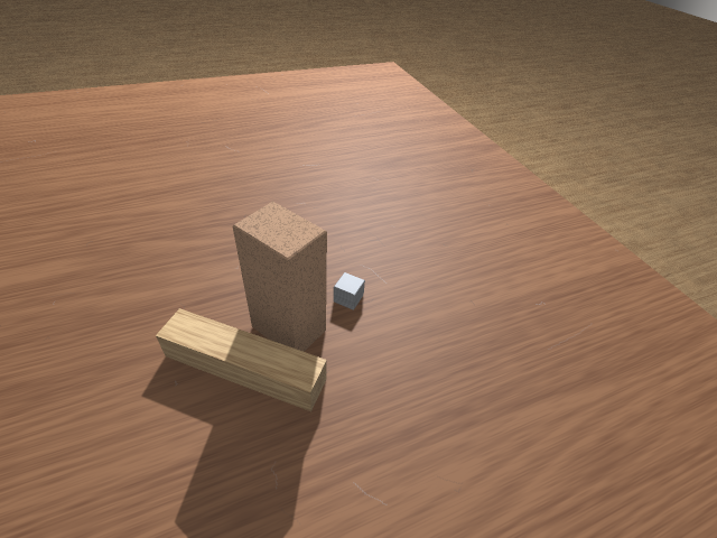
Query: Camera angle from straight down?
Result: About 45°.
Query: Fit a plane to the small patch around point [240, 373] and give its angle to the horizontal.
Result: About 90°.
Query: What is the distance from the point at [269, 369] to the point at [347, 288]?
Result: About 8.6 cm.
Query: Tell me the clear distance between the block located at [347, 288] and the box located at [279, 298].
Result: About 2.4 cm.
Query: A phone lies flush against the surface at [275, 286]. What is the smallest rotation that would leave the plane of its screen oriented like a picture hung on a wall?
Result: About 0°.
